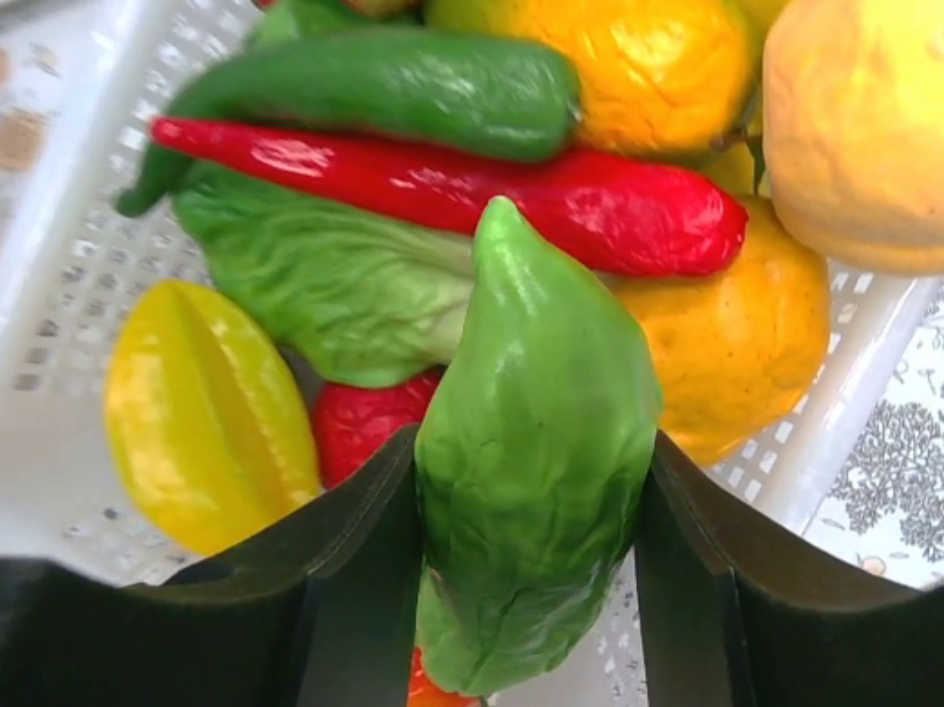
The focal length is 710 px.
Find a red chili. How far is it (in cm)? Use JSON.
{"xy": [633, 217], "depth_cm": 17.8}
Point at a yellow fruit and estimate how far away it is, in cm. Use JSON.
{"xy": [943, 80], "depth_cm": 13.5}
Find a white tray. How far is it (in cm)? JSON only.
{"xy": [42, 492], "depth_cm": 25.0}
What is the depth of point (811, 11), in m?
0.153
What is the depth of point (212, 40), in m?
0.246
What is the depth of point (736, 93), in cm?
18.2
